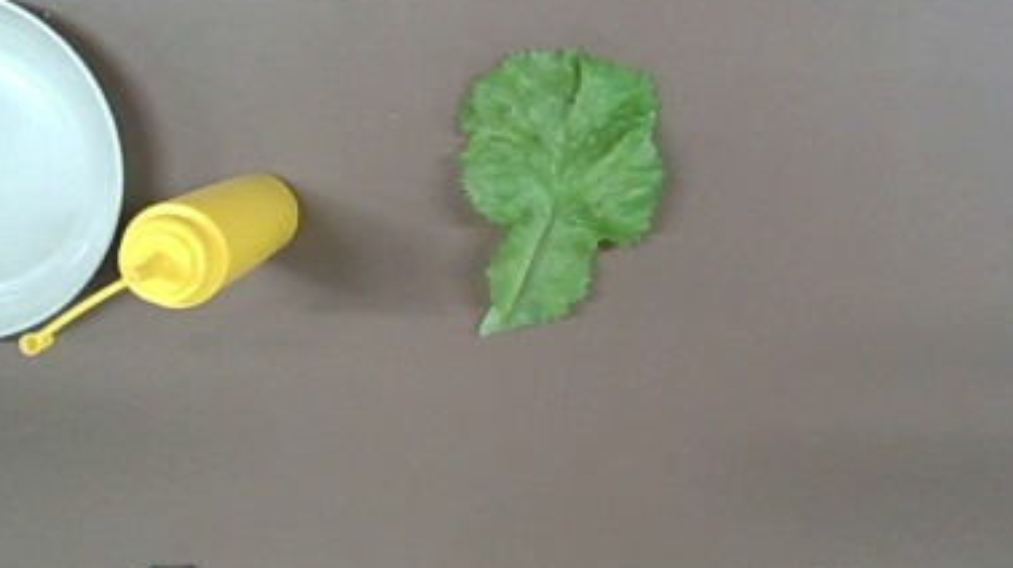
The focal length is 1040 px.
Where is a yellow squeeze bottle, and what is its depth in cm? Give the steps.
Pixel: (196, 242)
Edge pixels: (137, 216), (169, 307)
Apparent size = sqrt((169 - 137)**2 + (307 - 216)**2) = 96 px
Real size ~ 4.2 cm
Depth = focal length * real size / apparent size = 1040 * 4.2 / 96 = 45.5 cm
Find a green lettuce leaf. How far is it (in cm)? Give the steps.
Pixel: (561, 162)
Edge pixels: (553, 52), (573, 303)
Apparent size = sqrt((573 - 553)**2 + (303 - 52)**2) = 252 px
Real size ~ 14.0 cm
Depth = focal length * real size / apparent size = 1040 * 14.0 / 252 = 57.8 cm
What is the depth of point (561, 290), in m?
0.58
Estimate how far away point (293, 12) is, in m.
0.58
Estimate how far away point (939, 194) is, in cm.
59.6
